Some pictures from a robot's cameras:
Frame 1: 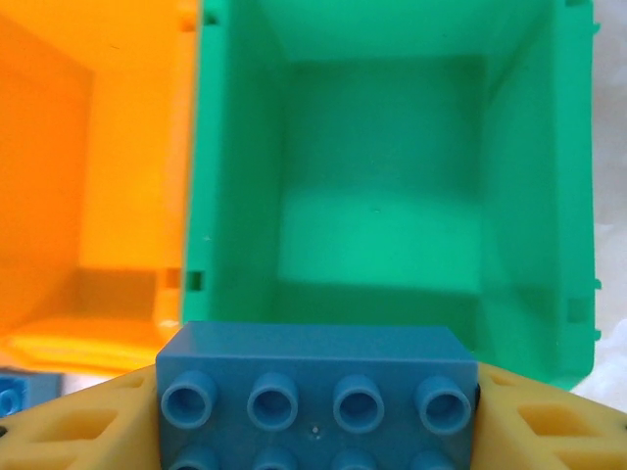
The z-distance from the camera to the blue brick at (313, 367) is 7.0 centimeters.
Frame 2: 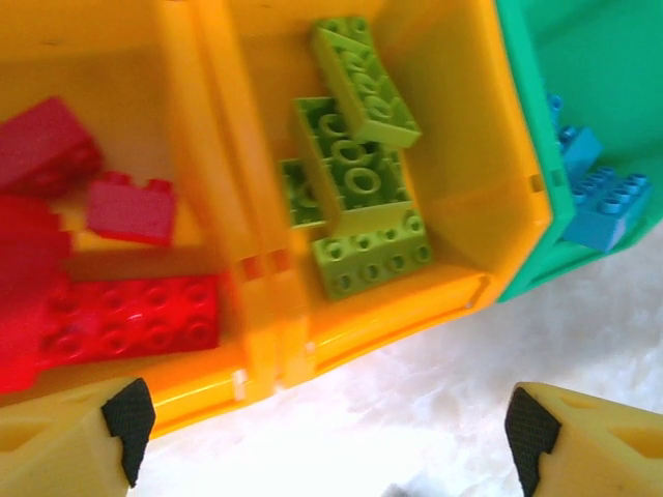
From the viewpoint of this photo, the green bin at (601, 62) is 22.5 centimeters away.
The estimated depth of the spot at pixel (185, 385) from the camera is 15.1 centimeters.
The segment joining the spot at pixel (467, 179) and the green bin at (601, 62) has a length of 11.5 centimeters.
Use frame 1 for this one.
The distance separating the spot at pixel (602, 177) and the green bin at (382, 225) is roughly 10.2 centimeters.
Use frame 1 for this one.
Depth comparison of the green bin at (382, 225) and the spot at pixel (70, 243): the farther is the spot at pixel (70, 243).
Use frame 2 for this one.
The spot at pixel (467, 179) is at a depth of 19.6 centimeters.
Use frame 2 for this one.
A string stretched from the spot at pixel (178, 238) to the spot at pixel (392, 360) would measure 13.1 centimeters.
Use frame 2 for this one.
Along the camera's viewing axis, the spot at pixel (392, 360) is 22.8 centimeters out.
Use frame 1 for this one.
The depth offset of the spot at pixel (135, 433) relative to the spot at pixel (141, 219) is -15.7 centimeters.
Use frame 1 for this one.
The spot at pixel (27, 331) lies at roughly 18.8 centimeters from the camera.
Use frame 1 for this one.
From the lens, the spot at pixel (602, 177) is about 17.5 centimeters away.
